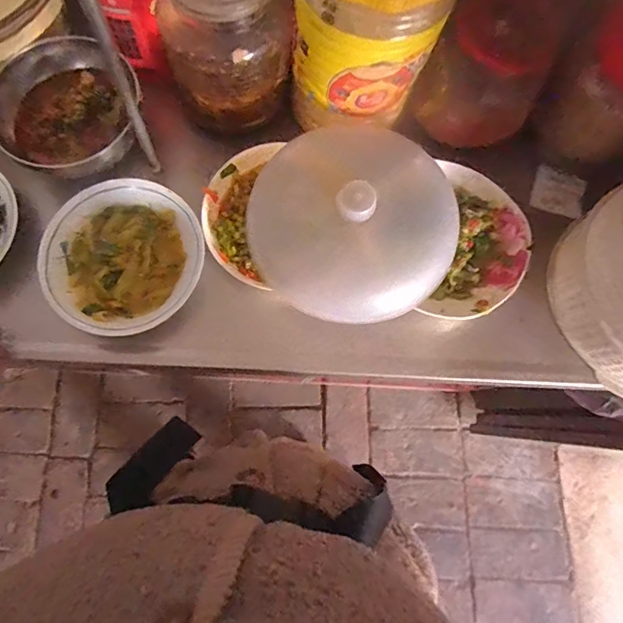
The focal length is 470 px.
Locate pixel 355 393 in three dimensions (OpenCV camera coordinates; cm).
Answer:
(11.0, 21.4, 128.9)

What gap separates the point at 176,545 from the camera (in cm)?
24.7

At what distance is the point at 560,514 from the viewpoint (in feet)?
4.224

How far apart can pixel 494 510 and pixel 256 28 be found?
1248 mm

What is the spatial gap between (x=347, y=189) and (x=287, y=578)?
1.123 ft

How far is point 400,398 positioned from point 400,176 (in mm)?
888

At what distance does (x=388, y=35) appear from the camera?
41.0cm

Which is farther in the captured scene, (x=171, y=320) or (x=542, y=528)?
(x=542, y=528)

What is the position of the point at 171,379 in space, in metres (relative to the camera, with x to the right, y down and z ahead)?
(-0.383, 0.182, 1.252)

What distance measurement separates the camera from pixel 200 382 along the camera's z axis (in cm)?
125.6

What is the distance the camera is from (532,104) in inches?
20.58

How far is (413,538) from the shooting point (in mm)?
441

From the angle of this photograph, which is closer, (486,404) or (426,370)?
(426,370)

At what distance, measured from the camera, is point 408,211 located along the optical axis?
0.498m

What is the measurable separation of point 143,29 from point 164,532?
0.529 metres

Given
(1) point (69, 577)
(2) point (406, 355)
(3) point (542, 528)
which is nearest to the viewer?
(1) point (69, 577)

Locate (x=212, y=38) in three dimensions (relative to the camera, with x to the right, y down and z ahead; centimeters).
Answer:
(-10.3, -28.5, 45.8)

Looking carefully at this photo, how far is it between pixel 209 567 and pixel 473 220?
45.0 cm

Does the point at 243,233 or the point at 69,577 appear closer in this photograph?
the point at 69,577

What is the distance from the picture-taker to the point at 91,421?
4.062 ft

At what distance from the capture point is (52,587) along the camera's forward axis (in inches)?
8.76

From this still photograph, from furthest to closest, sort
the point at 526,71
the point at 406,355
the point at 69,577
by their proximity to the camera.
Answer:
the point at 406,355 > the point at 526,71 > the point at 69,577

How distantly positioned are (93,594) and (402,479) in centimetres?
115.6
